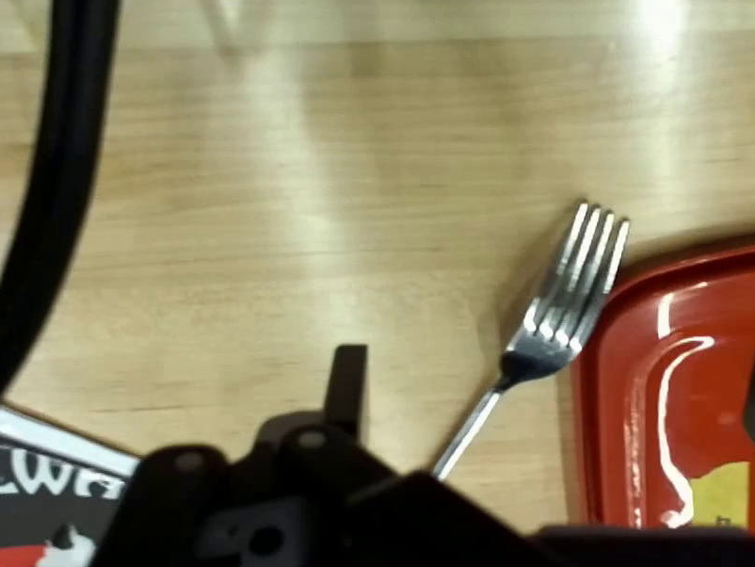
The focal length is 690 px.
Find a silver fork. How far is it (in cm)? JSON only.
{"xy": [550, 337], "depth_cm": 24.0}
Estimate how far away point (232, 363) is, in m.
0.265
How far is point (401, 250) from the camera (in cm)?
24.7
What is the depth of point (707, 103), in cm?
23.0
